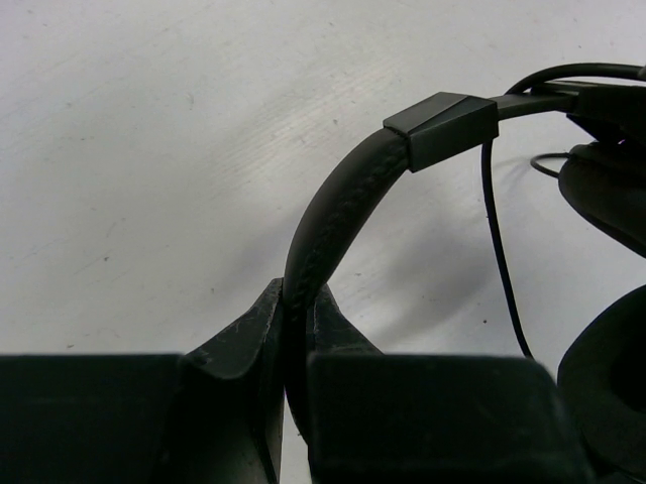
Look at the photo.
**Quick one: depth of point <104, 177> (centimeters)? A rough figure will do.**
24 cm

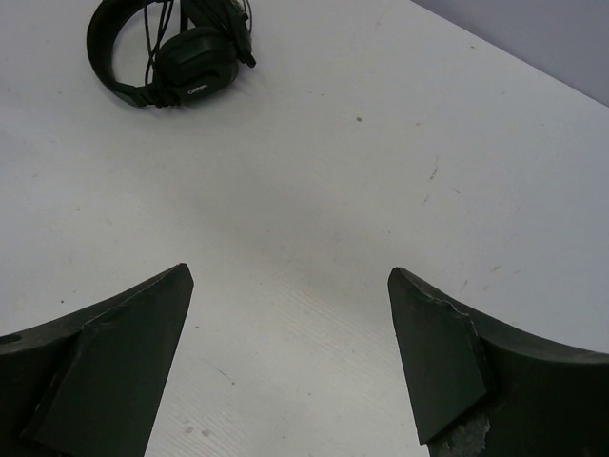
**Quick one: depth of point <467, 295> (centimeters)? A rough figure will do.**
39 cm

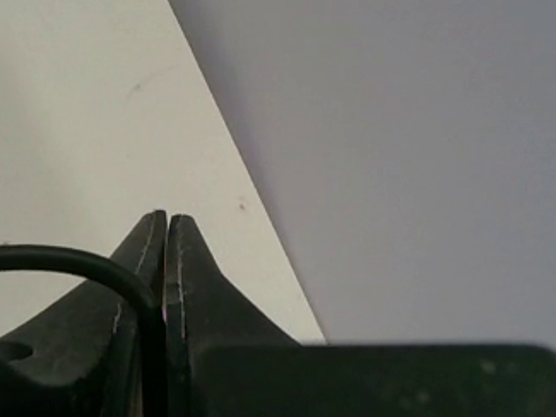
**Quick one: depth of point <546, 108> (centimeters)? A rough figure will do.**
41 cm

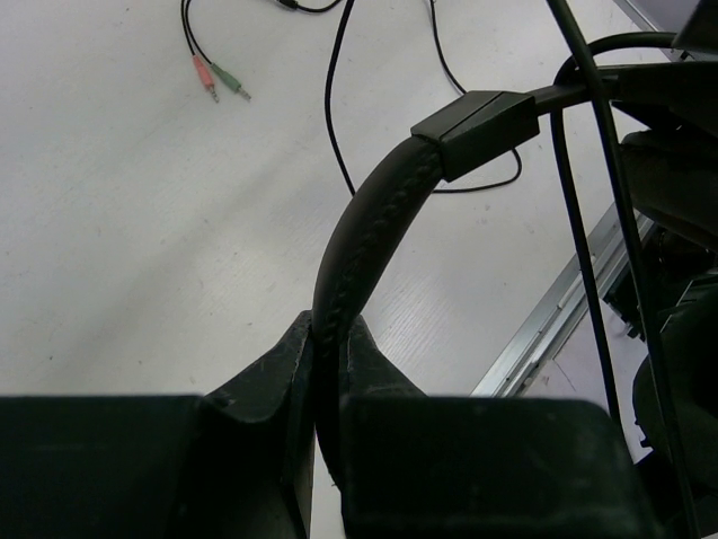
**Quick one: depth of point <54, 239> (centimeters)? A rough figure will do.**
36 cm

